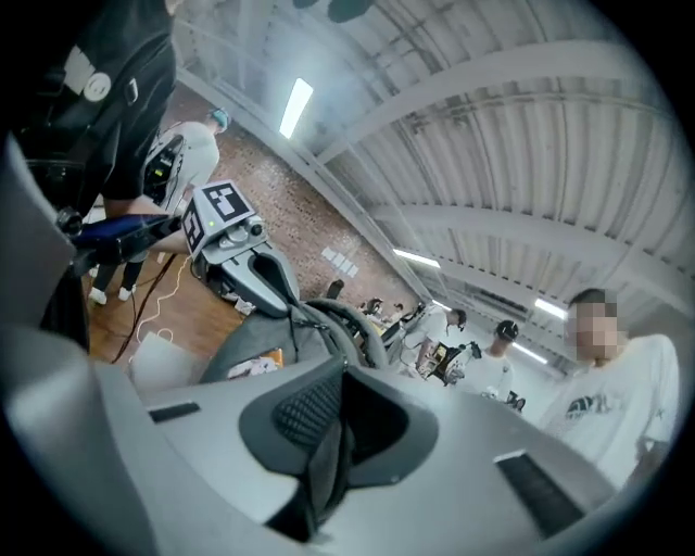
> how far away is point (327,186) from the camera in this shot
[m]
3.172 metres
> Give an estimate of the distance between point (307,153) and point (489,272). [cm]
409.3 centimetres
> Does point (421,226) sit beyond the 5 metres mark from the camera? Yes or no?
no
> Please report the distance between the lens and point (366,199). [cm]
353.2 centimetres
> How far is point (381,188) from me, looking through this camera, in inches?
88.4 inches
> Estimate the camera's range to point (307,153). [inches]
98.9 inches
